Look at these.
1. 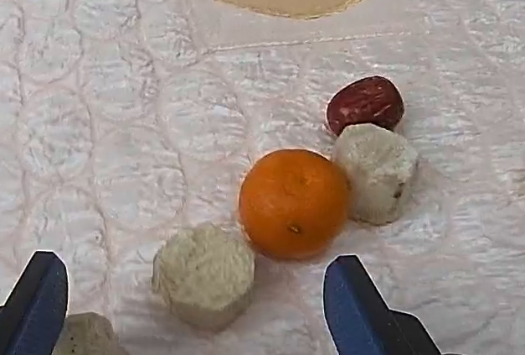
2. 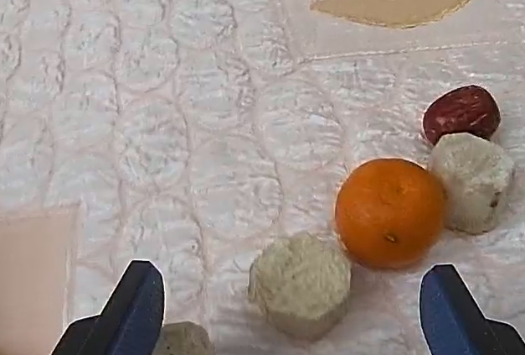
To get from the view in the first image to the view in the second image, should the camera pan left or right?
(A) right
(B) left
(B) left
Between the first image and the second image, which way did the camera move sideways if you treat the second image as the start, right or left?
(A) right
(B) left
(A) right
